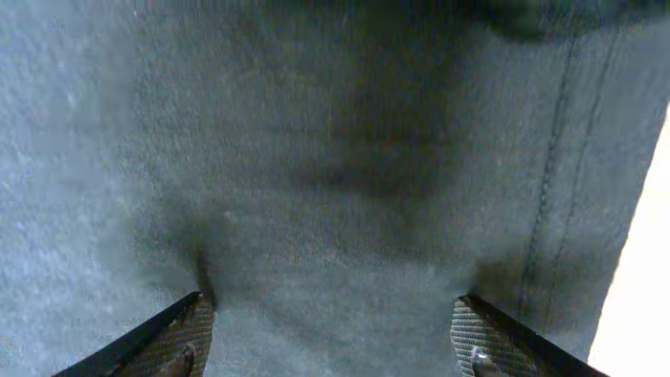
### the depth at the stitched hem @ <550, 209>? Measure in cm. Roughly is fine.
Somewhere near 8 cm.

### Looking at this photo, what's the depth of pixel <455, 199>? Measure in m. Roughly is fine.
Somewhere near 0.08 m.

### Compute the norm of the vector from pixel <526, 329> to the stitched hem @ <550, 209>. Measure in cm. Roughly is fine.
Somewhere around 3 cm.

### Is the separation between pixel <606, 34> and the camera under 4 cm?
no

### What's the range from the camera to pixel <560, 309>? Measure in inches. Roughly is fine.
Around 4 in.

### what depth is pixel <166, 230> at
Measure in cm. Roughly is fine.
Looks like 9 cm.

